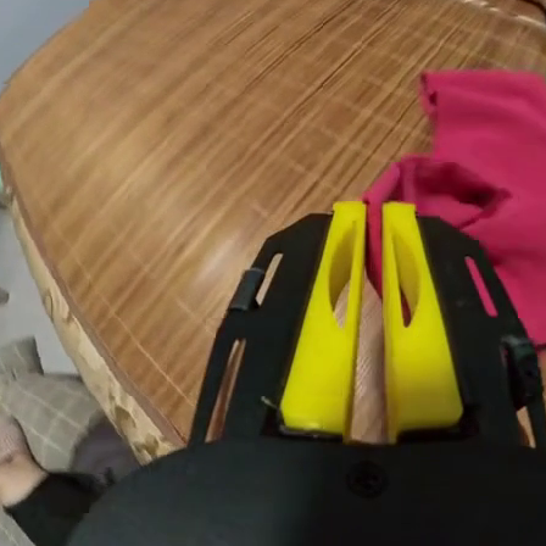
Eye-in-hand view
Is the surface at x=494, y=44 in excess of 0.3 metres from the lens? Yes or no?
yes
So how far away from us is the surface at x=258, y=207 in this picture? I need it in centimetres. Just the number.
48.6
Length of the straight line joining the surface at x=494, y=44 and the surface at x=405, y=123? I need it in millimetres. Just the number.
279
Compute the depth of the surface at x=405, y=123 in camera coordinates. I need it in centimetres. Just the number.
45.6
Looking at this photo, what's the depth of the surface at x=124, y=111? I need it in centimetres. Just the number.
67.7
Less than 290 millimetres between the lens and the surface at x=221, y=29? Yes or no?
no
